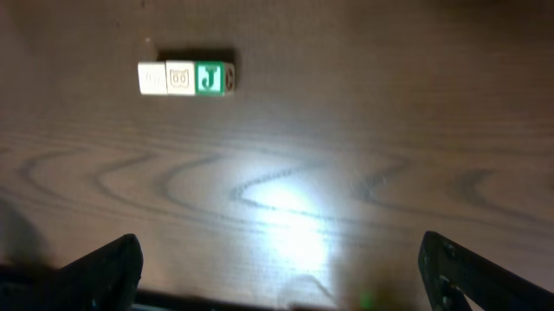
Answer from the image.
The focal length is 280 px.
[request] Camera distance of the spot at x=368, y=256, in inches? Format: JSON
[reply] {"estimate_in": 12.2}
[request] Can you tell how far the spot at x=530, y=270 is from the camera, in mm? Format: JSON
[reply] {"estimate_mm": 279}
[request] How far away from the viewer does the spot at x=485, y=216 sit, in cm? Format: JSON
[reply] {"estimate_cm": 27.4}
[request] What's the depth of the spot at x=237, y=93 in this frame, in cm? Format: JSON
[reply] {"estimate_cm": 29.2}
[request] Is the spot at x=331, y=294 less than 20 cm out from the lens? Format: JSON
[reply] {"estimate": false}
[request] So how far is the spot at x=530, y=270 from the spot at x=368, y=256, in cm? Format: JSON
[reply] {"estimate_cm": 15.5}
